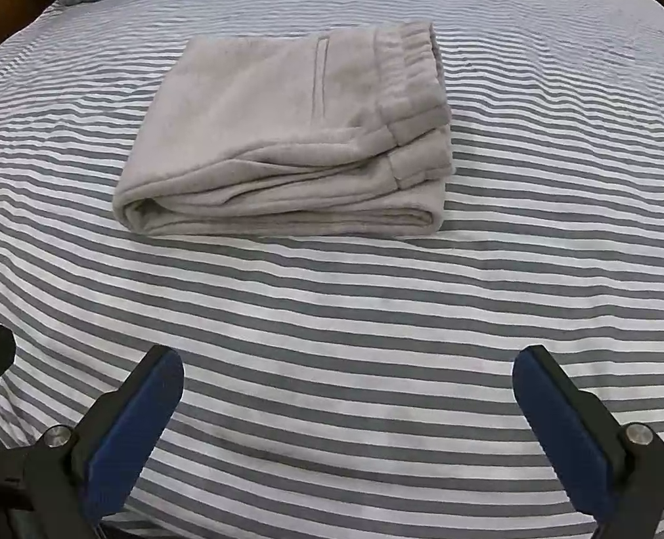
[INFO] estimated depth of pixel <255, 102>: 324 mm
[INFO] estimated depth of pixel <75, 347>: 267 mm
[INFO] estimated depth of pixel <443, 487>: 209 mm
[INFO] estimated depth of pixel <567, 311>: 255 mm
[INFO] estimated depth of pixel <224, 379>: 254 mm
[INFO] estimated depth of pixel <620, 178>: 311 mm
